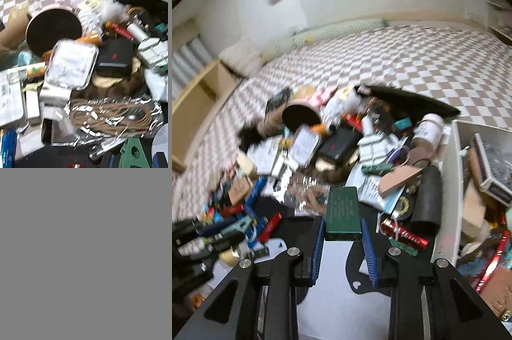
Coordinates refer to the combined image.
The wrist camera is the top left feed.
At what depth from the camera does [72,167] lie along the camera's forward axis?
234 millimetres

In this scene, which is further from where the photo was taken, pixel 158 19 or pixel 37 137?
pixel 158 19

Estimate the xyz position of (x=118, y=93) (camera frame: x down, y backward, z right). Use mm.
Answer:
(14, -285, 51)

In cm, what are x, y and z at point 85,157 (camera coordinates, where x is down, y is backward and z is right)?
(9.8, -25.0, 0.0)

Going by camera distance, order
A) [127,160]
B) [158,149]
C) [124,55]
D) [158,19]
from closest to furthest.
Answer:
[127,160] < [158,149] < [124,55] < [158,19]

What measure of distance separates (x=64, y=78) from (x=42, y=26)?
3.72 inches

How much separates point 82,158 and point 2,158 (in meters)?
0.118

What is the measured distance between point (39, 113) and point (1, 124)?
65 mm

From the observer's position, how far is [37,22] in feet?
0.970

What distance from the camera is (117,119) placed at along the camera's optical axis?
0.852ft

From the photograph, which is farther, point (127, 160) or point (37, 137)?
point (37, 137)

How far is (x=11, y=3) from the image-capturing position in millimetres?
535

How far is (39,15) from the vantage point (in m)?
0.289

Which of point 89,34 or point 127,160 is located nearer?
point 127,160

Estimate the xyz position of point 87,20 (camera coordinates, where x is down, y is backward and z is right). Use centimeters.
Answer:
(-11.4, -33.9, 0.3)

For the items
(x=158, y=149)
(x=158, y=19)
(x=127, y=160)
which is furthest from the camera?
(x=158, y=19)

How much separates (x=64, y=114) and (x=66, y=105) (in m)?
0.013

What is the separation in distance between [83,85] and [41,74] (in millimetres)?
77

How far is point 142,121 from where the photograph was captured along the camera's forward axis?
0.254 metres

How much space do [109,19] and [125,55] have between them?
0.285ft

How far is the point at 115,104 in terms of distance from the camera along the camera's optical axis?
27.4cm

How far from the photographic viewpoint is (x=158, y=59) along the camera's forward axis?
11.79 inches

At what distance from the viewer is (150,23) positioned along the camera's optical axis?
345 millimetres
